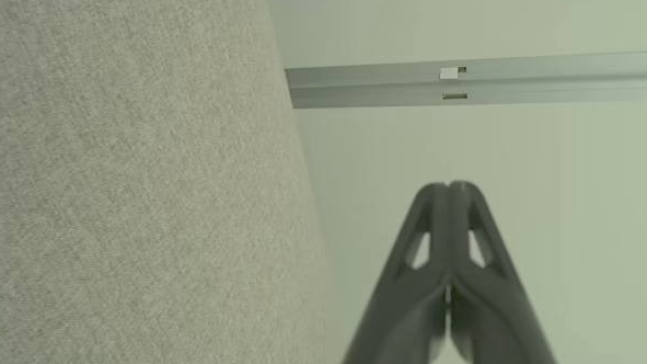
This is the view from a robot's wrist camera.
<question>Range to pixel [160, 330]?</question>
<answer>25.5 cm</answer>
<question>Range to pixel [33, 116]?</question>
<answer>19.3 cm</answer>
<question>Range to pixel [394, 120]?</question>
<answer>77.3 cm</answer>
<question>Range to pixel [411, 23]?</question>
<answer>68.0 cm</answer>
